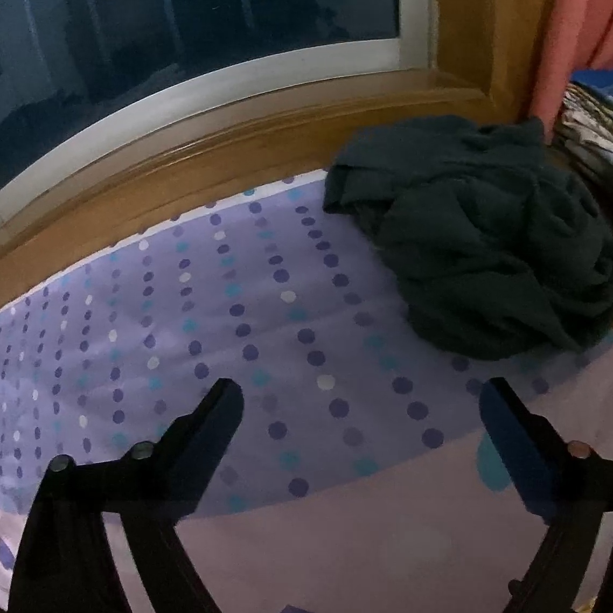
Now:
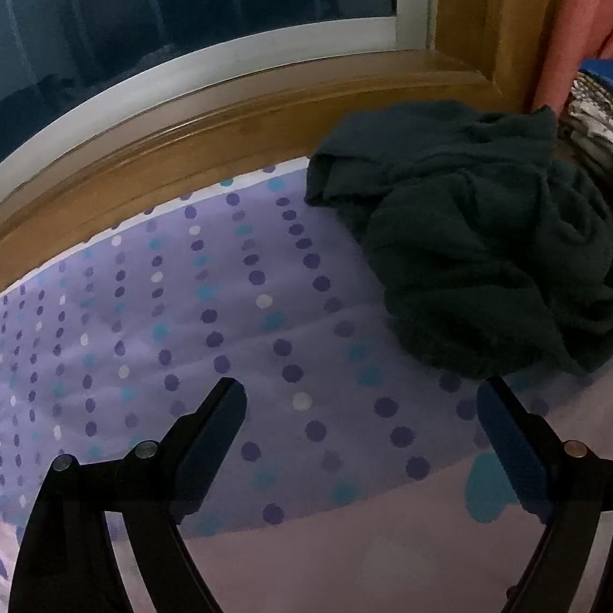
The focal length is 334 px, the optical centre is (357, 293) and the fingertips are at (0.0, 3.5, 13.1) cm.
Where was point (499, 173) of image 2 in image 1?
[496, 177]
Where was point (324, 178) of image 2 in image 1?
[340, 187]
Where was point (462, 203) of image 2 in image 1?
[464, 204]
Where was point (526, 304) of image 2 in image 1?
[525, 291]
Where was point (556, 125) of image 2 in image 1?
[548, 134]
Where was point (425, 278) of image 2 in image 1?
[434, 271]
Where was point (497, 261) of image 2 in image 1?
[498, 254]
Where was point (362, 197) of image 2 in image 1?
[375, 201]
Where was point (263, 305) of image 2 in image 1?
[287, 300]
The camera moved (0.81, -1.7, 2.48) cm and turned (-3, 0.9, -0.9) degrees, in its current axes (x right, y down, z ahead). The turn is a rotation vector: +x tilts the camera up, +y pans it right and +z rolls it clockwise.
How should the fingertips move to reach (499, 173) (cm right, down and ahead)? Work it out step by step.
In image 1: (496, 177)
Lens distortion: large, but it mostly cancels out here
Corrected for the turn = (496, 177) rotated by (3, -0.9, 0.9) degrees = (495, 160)
Disparity in y = 160 − 173 = -13 px
Pixels from centre = 160 − 293 = -133 px
Depth = (focal length × move down − pixels from centre × move ahead) / disparity = (334 × (-1.7) − (-133) × 2.48) / (-13) = (-567.8 − (-329.84)) / (-13) = -237.96 / (-13) = 18.3 cm
Right of the camera ≈ 8.7 cm
Down from the camera ≈ -7.4 cm
Offset = (right, down, depth) − fingertips = (8.7, -7.4, 18.3) − (0.0, 3.5, 13.1) = (8.7, -10.9, 5.2) cm
Between the fingers? no
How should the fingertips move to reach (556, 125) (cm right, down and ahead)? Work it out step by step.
In image 1: (548, 134)
Lens distortion: too large to triangulate
Depth ≈ 17.6 cm
Right of the camera ≈ 13.5 cm
Down from the camera ≈ -11.4 cm
Offset = (right, down, depth) − fingertips = (13.5, -11.4, 17.6) − (0.0, 3.5, 13.1) = (13.5, -14.9, 4.5) cm
Between the fingers? no
